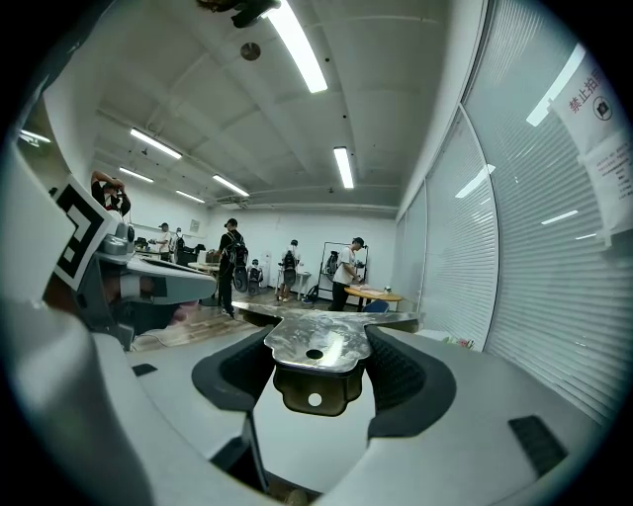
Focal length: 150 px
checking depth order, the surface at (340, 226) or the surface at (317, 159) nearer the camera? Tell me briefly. The surface at (317, 159).
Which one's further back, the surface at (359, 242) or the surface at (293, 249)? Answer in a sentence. That's the surface at (293, 249).
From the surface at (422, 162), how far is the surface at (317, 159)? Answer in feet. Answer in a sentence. It comes to 8.6 feet.
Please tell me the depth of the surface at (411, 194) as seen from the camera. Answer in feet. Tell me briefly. Close to 7.5 feet.
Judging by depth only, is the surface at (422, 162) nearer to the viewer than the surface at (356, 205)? Yes.
